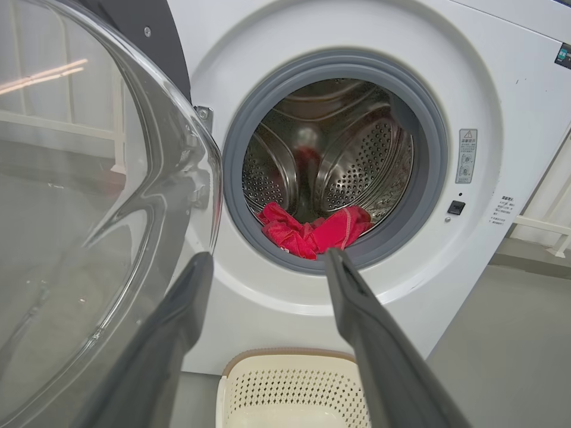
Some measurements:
1. How far does the spot at pixel (217, 47) lie from the point of view of this shot? (Unit: millimetres) Reply in plain English.
That's 314 millimeters.
2. Judge whether the spot at pixel (278, 134) lies more than 1500 millimeters away from the camera. Answer yes or no.
no
3. Under 1000 millimeters from the camera, the spot at pixel (397, 307)? Answer yes or no.
yes
4. If you stretched a string from the spot at pixel (527, 268) straight to the spot at pixel (217, 47), how long would it be? (Unit: millimetres) Reply in plain English.
Estimated: 1525 millimeters.
